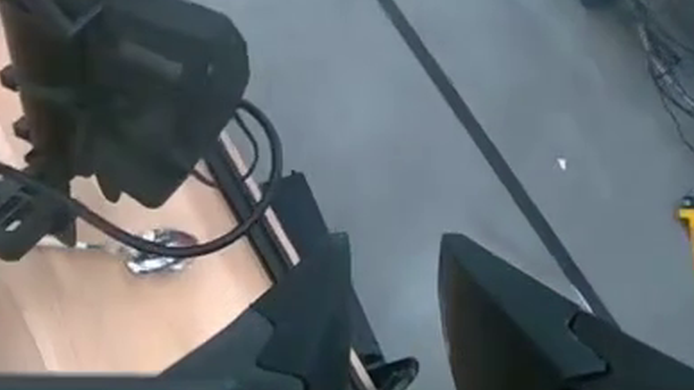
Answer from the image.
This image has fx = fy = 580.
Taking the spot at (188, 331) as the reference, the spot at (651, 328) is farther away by 1.52 m.
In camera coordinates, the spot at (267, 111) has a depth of 1.66 m.
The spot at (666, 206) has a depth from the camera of 2.32 m.
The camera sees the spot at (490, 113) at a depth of 2.09 m.
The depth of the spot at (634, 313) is 2.01 m.
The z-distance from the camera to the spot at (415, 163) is 1.84 m.
